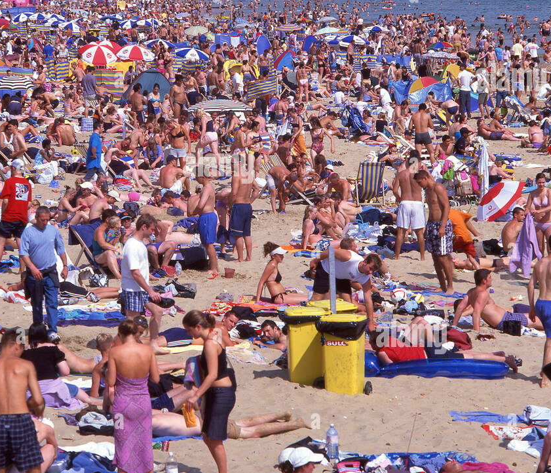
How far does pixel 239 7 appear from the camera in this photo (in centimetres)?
7258

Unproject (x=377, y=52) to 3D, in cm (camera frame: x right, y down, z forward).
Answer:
(321, -583, 2958)

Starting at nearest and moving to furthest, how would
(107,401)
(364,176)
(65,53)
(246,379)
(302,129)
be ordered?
(107,401)
(246,379)
(364,176)
(302,129)
(65,53)

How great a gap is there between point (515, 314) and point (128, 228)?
4.34m

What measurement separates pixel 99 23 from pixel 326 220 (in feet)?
106

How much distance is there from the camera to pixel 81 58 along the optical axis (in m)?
20.5

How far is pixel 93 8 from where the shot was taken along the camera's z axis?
56.1m

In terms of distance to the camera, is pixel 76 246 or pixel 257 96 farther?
pixel 257 96

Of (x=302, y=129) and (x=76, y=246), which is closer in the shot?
(x=76, y=246)

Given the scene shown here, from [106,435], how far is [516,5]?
7883 cm

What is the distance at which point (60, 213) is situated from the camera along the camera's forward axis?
10879 millimetres

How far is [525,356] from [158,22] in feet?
113

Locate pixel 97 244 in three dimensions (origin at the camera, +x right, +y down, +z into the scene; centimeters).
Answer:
(-185, 8, 965)

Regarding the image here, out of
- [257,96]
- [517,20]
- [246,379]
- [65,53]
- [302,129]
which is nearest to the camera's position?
[246,379]

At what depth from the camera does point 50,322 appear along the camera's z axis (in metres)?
7.94

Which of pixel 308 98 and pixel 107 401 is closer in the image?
pixel 107 401

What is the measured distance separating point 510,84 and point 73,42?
14901 mm

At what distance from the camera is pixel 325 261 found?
8.11m

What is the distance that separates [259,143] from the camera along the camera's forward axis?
15.4 m

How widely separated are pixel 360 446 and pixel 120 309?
3.15 meters

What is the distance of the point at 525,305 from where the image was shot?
925cm

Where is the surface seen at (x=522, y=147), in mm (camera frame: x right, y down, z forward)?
(4549, -1638, 17493)

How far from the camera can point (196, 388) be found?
634 centimetres
